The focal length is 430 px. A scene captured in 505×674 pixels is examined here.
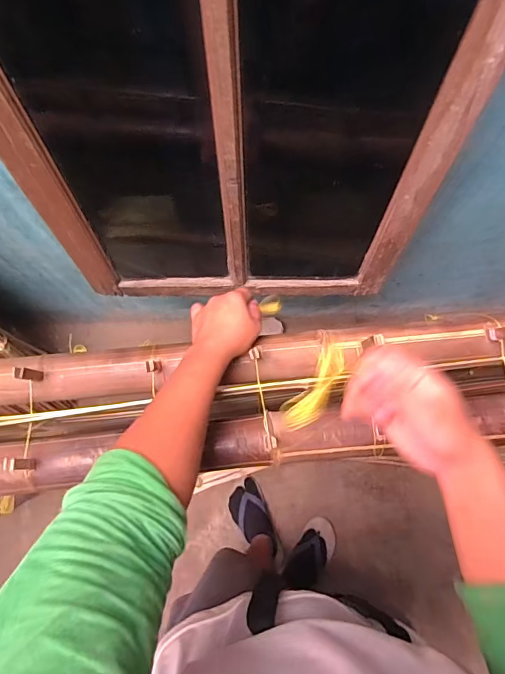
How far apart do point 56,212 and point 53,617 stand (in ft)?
1.793

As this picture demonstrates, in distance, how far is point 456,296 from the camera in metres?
1.324

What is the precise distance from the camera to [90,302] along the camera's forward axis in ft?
4.445

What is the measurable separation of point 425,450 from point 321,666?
7.73 inches

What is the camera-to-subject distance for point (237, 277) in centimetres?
81.4

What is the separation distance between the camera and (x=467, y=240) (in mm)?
993

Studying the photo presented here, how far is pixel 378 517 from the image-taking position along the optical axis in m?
1.334

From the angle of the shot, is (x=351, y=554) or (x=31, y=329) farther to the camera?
(x=31, y=329)

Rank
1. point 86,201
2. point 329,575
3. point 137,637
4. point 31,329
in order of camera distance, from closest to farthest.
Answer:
point 137,637 < point 86,201 < point 329,575 < point 31,329

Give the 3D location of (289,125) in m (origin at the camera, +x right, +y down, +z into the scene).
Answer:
(0.070, -0.403, 0.795)

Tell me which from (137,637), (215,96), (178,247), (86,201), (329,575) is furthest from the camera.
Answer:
(329,575)

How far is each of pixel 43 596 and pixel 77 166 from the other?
788mm

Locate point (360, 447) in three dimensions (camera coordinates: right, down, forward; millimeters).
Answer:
(145, 148, 573)

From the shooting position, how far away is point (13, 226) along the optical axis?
893 millimetres

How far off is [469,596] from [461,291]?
42.70 inches

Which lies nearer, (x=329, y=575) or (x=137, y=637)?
(x=137, y=637)

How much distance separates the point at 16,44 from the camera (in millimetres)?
669

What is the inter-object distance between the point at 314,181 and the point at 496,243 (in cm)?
48.1

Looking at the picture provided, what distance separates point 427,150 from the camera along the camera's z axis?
20.78 inches

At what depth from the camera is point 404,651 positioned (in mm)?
373

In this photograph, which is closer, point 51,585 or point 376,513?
point 51,585

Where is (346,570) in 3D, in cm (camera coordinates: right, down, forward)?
(28.1, 69.6, 129.7)

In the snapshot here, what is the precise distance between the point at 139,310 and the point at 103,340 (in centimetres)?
19.5
